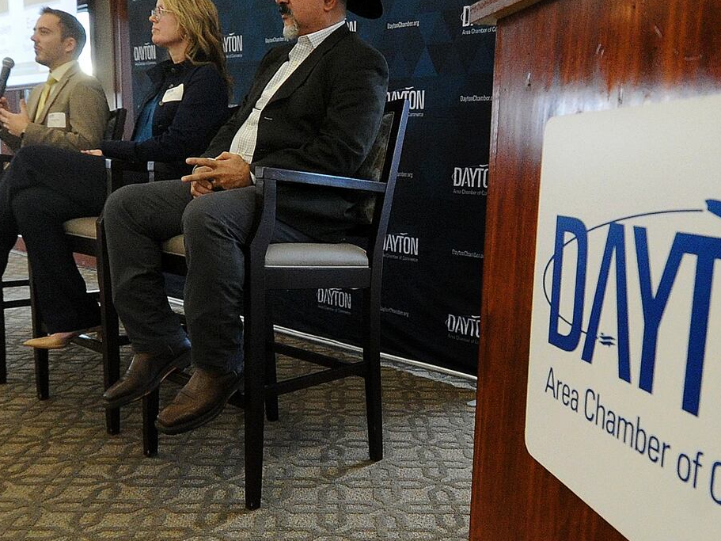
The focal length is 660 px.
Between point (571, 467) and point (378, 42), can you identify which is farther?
point (378, 42)

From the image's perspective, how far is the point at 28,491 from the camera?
1.38m

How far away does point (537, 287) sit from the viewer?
0.59m

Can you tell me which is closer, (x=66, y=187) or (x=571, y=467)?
(x=571, y=467)

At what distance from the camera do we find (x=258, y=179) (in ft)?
4.13

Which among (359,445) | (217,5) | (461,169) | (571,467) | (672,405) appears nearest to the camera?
(672,405)

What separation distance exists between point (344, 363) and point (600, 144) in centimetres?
111

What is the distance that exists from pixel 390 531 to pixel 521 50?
91 centimetres

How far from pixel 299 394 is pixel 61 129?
109cm

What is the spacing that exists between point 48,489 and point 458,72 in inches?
63.3

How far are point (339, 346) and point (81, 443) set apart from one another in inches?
44.4

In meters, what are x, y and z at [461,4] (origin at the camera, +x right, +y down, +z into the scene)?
(0.32, -0.84, 2.06)

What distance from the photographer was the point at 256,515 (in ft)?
4.20

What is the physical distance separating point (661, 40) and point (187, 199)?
1.16 metres

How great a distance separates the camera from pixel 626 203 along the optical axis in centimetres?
46

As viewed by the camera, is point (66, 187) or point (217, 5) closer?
point (66, 187)

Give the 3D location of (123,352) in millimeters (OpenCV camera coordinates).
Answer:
(-880, 307, 2508)

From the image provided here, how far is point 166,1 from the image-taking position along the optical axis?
191cm

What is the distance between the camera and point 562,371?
546 millimetres

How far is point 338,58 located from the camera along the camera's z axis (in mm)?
1549

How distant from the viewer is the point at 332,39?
160cm

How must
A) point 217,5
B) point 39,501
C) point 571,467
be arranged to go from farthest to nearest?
point 217,5 > point 39,501 > point 571,467

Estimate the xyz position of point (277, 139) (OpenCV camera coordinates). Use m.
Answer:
(-0.19, -0.31, 1.56)
